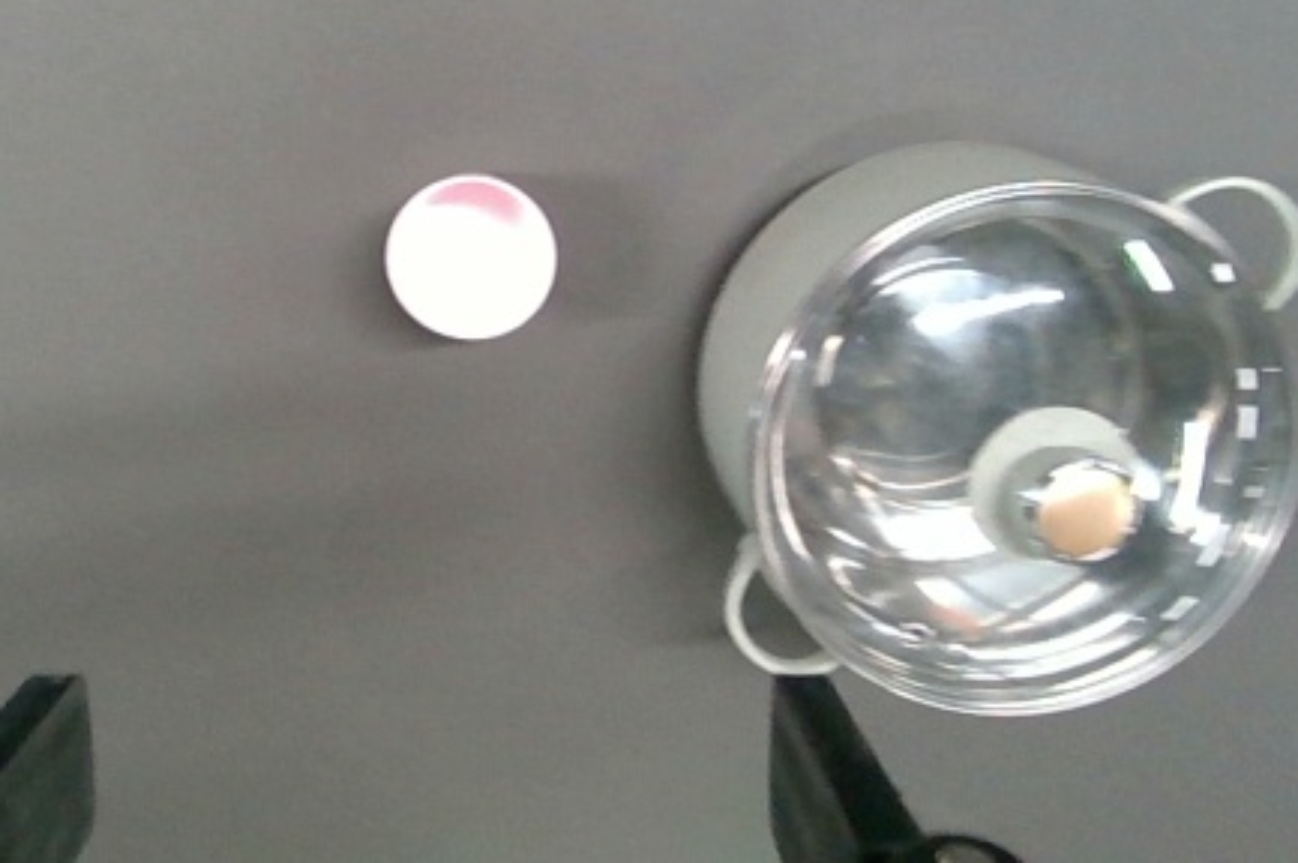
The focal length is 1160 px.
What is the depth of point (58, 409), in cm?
64.5
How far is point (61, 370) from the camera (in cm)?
63.9
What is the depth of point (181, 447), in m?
0.65
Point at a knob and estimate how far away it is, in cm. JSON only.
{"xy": [1077, 507], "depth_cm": 45.0}
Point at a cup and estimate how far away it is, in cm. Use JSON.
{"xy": [472, 256], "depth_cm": 54.9}
